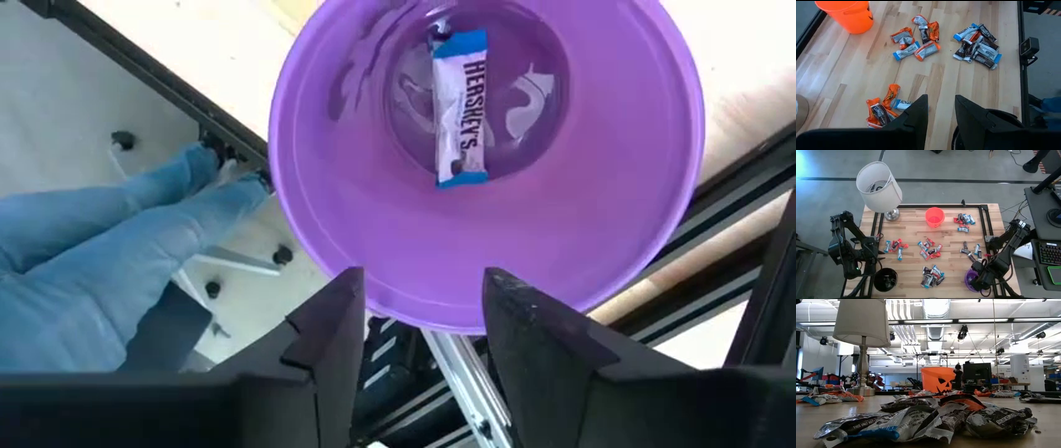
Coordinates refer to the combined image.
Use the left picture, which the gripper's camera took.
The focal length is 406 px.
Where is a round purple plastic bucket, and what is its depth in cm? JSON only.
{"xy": [622, 249], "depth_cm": 15.2}
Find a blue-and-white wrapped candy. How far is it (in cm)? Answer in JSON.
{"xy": [459, 106], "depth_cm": 22.0}
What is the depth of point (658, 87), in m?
0.128
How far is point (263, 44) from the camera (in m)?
0.244
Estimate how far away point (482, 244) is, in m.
0.206
